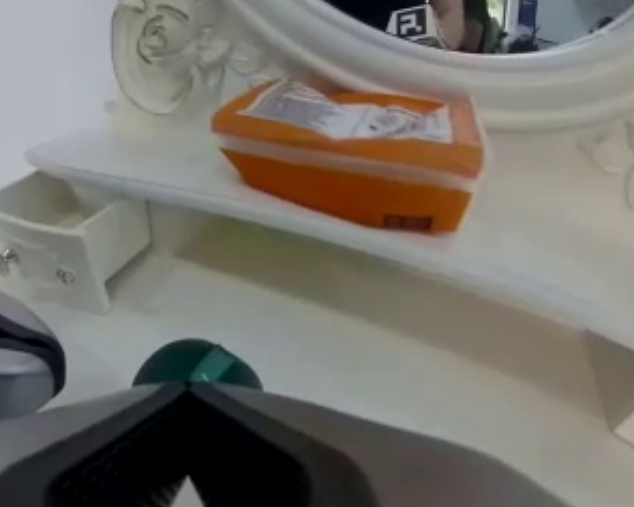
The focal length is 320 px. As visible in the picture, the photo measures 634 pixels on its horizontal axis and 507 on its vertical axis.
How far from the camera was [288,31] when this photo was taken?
220 mm

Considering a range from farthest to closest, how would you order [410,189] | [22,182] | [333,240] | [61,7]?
[61,7]
[22,182]
[333,240]
[410,189]

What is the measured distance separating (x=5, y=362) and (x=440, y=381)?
24.4 cm

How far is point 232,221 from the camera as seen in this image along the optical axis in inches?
13.28

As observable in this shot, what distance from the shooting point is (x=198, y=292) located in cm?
25.1

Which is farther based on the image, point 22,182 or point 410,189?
point 22,182

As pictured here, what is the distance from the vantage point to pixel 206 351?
0.130 metres

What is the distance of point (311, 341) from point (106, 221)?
0.174 meters

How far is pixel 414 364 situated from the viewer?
0.770 feet

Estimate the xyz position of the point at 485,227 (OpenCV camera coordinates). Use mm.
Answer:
(107, -14, 210)

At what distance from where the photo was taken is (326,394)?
0.668 ft

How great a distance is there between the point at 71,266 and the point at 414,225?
217 millimetres

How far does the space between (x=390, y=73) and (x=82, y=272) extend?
10.23 inches

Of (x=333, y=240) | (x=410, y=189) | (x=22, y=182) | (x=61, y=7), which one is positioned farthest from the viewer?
(x=61, y=7)

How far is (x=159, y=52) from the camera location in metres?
0.242

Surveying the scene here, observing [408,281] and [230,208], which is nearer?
[230,208]

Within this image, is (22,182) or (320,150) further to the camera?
(22,182)

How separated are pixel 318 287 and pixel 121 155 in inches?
8.15

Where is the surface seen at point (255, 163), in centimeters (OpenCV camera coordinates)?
(-3.6, -5.5, 19.4)

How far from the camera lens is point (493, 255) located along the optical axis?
18.6 cm

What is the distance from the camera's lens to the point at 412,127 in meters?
0.174

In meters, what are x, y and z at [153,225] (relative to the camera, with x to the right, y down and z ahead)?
(-0.141, -0.023, 0.256)

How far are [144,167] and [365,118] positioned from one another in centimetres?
16.3
